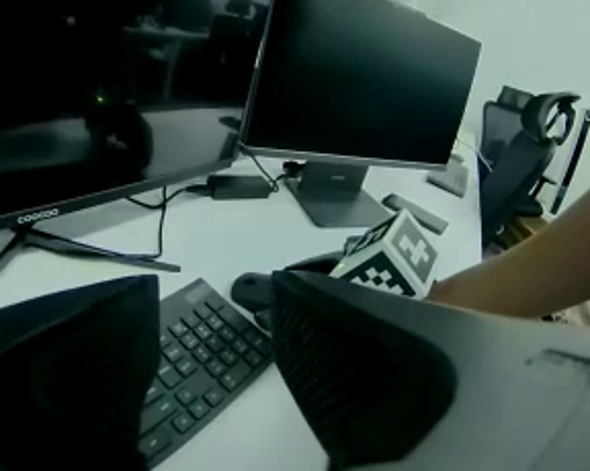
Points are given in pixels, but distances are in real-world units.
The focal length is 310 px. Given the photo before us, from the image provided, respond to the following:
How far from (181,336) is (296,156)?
0.377 meters

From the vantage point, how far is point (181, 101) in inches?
12.98

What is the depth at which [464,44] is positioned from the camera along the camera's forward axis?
1.942ft

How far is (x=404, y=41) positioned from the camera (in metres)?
0.526

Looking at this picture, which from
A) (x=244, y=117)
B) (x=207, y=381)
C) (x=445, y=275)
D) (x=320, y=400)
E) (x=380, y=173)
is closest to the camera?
(x=320, y=400)

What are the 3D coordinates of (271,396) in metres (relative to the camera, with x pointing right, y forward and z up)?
(-0.019, 0.329, -0.167)

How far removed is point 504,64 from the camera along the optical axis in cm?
231.7

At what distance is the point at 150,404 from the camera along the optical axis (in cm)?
26.3

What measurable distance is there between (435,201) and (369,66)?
1.715 feet

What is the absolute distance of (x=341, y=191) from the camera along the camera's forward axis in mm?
766

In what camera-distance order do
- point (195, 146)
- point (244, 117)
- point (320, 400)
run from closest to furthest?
point (320, 400) < point (195, 146) < point (244, 117)

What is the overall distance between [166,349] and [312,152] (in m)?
0.423

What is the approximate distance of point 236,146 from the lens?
487 mm

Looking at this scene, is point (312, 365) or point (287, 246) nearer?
point (312, 365)

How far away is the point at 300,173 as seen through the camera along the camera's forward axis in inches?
30.52

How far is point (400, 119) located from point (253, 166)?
0.359 m

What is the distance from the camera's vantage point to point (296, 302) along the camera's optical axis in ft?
0.330

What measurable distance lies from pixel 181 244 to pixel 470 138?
2231 mm

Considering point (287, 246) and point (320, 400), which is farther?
point (287, 246)

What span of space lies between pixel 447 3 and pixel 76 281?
3238 mm

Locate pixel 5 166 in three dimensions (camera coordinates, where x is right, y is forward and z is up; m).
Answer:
(-0.251, 0.195, 0.041)

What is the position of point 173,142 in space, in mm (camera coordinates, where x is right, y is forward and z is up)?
(-153, 359, 113)

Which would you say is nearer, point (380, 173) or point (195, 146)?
point (195, 146)
